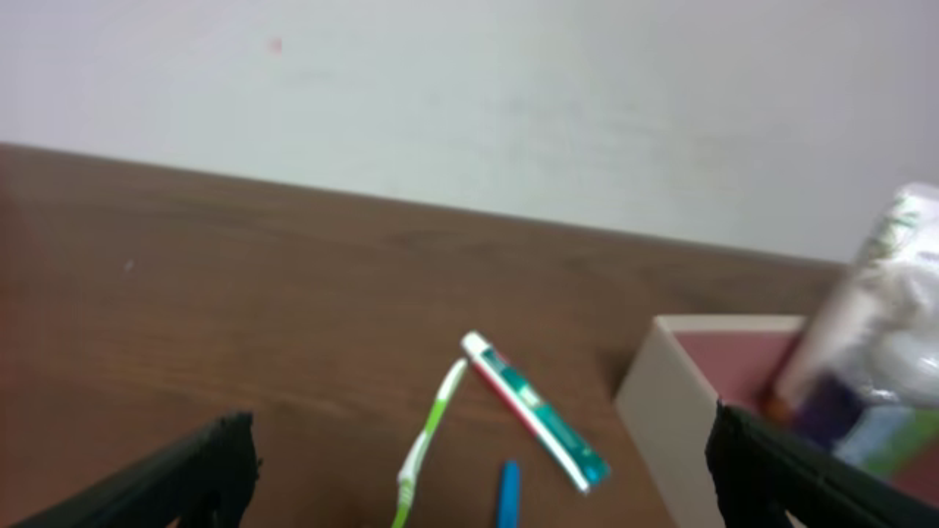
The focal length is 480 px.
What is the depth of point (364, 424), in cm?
33.0
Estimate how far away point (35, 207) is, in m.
0.482
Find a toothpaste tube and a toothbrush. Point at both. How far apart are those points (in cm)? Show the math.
Toothpaste tube: pixel (578, 459), depth ≈ 32.3 cm
Toothbrush: pixel (408, 471), depth ≈ 29.7 cm
Offset across the image ≈ 11.2 cm
Depth offset = 32.3 - 29.7 = 2.6 cm
Straight-line distance = sqrt(offset across the image^2 + depth offset^2) = sqrt(11.2^2 + 2.6^2) = 11.5 cm
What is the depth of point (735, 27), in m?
0.524
